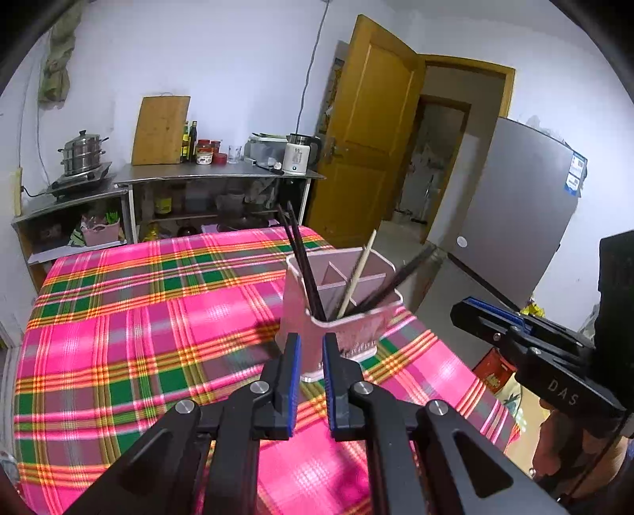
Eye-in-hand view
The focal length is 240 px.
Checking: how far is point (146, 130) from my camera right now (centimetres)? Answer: 98.9 cm
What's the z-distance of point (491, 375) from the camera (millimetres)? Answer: 1027 mm
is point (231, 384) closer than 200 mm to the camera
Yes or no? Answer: no
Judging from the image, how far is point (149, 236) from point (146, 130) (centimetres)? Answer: 67.1 cm
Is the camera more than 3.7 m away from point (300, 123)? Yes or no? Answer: no
